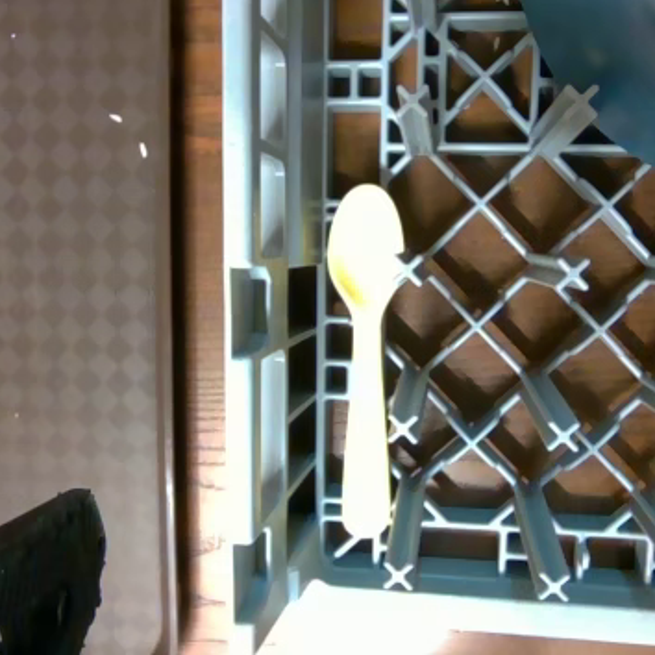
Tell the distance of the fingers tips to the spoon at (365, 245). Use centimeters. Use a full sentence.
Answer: The spoon at (365, 245) is located 17.4 cm from the end effector's fingertips.
